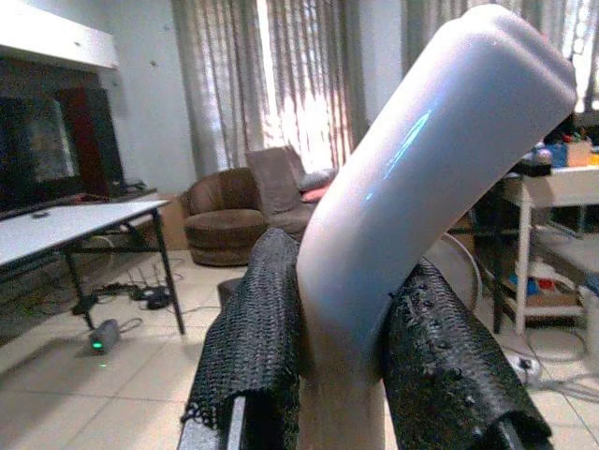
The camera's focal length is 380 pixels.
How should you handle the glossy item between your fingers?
Grip it firmly but gently so it doesn't slip.
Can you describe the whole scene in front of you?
My gripper's dark, textured fingers are around a smooth, glossy white object with a bend in it. Beyond it is a living area with a tiled floor, a brown sofa, patterned curtains and white-topped tables on either side. Cables and small devices are scattered on the floor.
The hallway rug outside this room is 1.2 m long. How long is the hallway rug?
1.2 m
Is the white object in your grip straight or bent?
Bent
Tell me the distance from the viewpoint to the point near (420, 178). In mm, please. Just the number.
67
